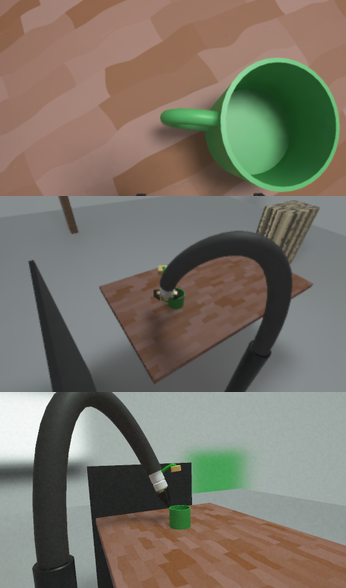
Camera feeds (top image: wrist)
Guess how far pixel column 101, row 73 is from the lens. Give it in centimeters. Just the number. 22
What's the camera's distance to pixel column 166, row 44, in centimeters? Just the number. 22
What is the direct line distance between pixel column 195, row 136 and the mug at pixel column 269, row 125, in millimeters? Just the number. 67
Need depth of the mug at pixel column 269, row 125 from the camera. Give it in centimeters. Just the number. 20
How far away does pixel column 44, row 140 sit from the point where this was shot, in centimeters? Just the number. 21
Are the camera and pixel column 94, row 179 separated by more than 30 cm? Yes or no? No
